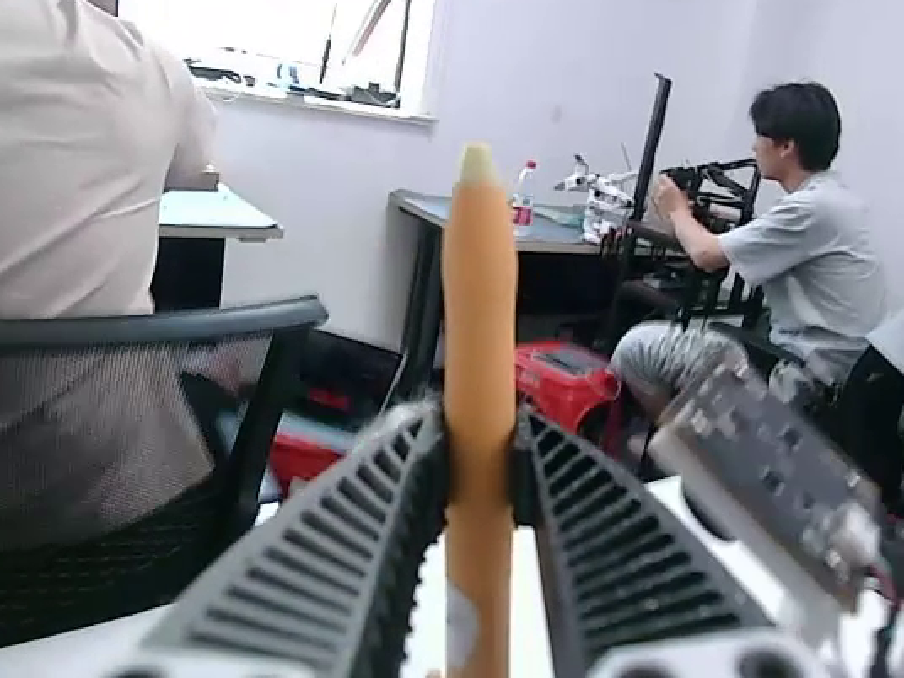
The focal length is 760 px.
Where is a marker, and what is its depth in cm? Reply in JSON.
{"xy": [478, 243], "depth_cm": 11.9}
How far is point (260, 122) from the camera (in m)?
2.193
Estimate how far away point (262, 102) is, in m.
2.189
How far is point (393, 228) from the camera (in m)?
2.467
